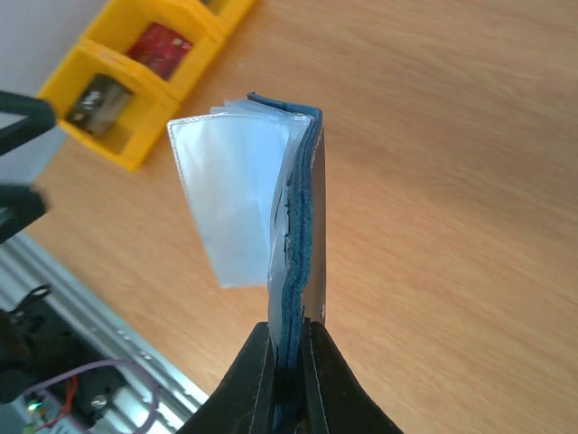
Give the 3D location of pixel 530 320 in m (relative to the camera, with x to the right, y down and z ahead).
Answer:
(0.252, 0.109, 0.362)

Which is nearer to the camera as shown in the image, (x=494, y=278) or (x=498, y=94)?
(x=494, y=278)

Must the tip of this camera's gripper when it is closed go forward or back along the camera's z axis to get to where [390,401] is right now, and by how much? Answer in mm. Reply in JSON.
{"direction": "forward", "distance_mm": 275}

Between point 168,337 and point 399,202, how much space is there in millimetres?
331

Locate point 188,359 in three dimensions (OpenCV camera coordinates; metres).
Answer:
(-0.120, 0.177, 0.431)

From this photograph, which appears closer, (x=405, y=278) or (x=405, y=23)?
(x=405, y=278)

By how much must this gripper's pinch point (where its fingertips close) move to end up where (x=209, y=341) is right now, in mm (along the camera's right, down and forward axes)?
(-95, 121, 336)

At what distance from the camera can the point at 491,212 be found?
39.9cm

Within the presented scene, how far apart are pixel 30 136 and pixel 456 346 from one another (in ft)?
1.36

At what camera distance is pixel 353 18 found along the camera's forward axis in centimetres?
51.3

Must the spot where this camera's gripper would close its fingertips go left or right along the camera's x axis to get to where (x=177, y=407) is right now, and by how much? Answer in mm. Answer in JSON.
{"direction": "left", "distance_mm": 130}

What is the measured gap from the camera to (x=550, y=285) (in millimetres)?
366

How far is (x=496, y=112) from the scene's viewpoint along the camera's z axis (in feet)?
1.41

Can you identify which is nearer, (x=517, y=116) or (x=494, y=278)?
(x=494, y=278)

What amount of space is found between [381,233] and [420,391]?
0.564ft

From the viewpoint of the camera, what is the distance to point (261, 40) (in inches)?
21.25

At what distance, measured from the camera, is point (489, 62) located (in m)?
0.45

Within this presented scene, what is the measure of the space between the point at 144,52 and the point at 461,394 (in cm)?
64.6

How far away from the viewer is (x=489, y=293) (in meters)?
0.38

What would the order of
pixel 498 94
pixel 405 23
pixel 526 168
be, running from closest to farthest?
pixel 526 168, pixel 498 94, pixel 405 23

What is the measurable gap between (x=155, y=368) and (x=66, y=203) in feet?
0.95

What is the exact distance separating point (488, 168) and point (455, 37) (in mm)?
191

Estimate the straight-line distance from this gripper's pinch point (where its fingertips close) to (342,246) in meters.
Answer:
0.34

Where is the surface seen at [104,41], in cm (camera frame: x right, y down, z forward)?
(-28.3, -26.9, 54.5)

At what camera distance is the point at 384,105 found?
46.5 cm

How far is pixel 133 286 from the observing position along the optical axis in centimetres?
47.5

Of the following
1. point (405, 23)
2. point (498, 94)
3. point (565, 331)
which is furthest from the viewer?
point (405, 23)
